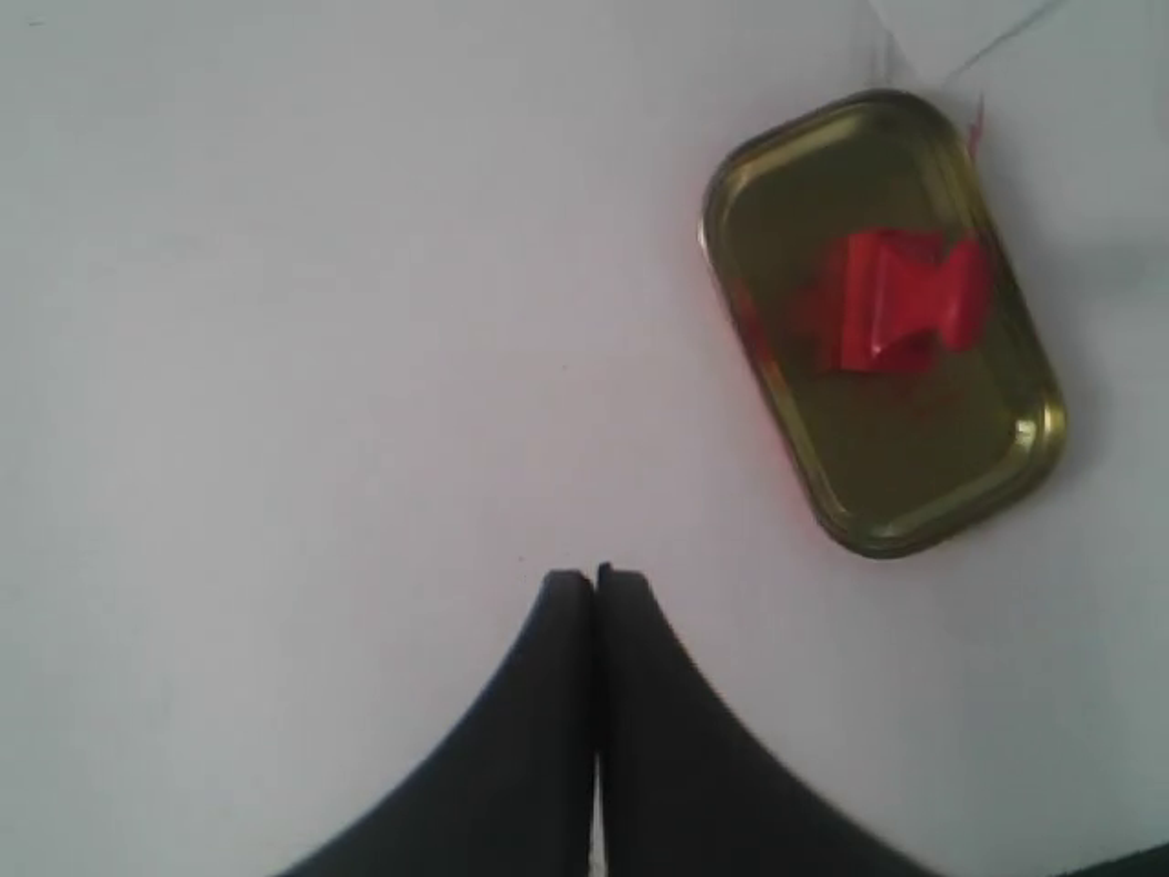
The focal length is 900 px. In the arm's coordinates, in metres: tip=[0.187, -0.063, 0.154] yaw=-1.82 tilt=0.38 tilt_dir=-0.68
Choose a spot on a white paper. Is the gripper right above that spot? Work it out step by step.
White paper: at (943, 35)
Where the gripper would land: (508, 499)
Offset right in the image ≈ 0.133 m
Offset up in the image ≈ 0.139 m
Image right, in the arm's axes = (cos(yaw), sin(yaw)) = (cos(-1.82), sin(-1.82)) = (-0.247, -0.969)
Image up, in the arm's axes = (-sin(yaw), cos(yaw)) = (0.969, -0.247)
Move = offset right × image right + offset up × image up = 0.133 × (-0.247, -0.969) + 0.139 × (0.969, -0.247) = (0.102, -0.163) m
New position = tip + move = (0.187, -0.063) + (0.102, -0.163) = (0.289, -0.226) m
Length of the move = √(0.102² + (-0.163)²) = 0.192 m
Lined up (within 0.02 m)? 0.192 ≥ 0.02, so no
